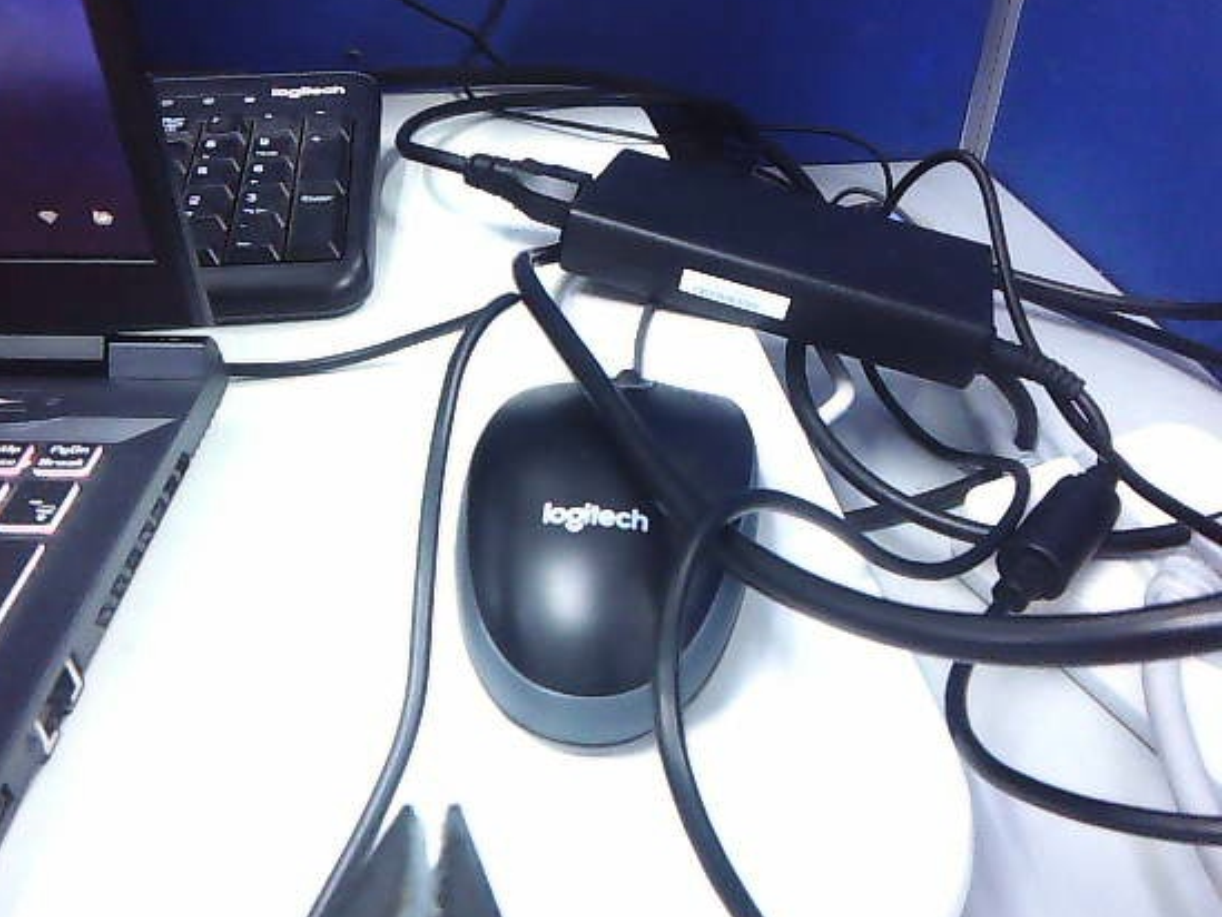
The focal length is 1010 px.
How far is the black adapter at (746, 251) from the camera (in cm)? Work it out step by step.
True span ~ 12.6 cm
Edge pixels: (571, 204), (992, 317)
Apparent span = sqrt((992 - 571)**2 + (317 - 204)**2) = 436 px
Depth = focal length * true span / apparent span = 1010 * 12.6 / 436 = 29.2 cm
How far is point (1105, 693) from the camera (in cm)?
26.3
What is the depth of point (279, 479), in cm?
25.1
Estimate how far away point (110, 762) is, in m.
0.186
